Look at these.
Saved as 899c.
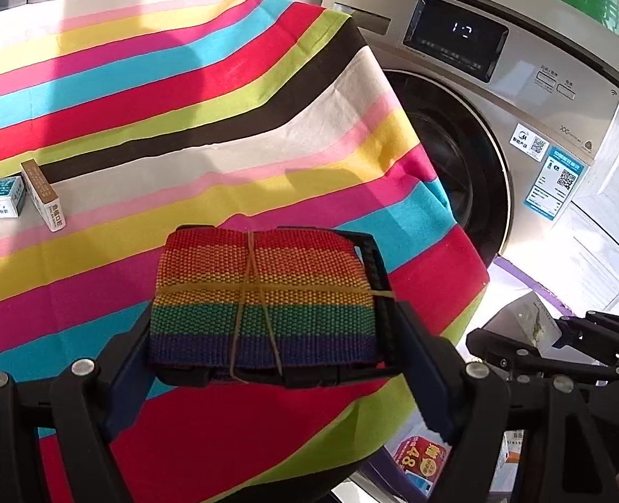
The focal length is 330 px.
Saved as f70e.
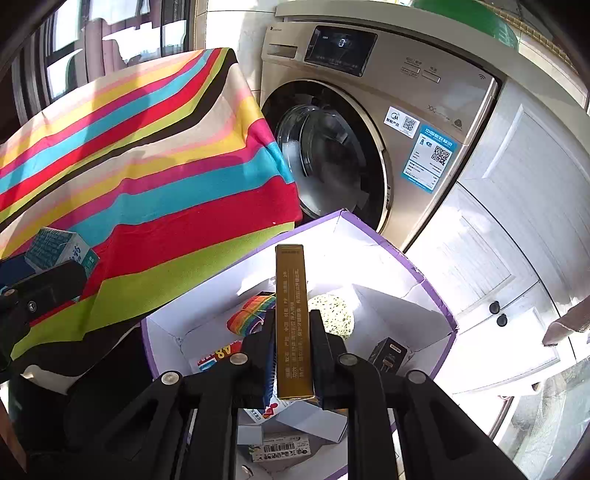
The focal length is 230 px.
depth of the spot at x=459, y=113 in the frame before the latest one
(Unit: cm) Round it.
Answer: That's 45 centimeters.
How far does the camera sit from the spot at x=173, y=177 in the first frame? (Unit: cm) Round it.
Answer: Depth: 28 centimeters.
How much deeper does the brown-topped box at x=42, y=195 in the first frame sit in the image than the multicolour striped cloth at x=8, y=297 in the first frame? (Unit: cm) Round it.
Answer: Roughly 3 centimeters farther from the camera.
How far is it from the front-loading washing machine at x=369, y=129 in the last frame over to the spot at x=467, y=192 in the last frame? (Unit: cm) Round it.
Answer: ~22 centimeters
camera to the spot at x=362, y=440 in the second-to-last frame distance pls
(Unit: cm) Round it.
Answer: The camera is 18 centimeters from the spot at x=362, y=440 in the second-to-last frame.
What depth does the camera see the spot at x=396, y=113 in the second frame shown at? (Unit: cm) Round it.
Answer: I'd estimate 30 centimeters.
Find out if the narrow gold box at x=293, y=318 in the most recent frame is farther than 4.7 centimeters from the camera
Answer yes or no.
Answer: yes
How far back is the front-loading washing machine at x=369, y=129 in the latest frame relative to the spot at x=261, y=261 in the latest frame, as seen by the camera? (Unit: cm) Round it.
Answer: The front-loading washing machine at x=369, y=129 in the latest frame is 5 centimeters farther back.
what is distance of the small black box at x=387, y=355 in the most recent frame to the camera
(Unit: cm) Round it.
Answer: The depth is 27 centimeters.
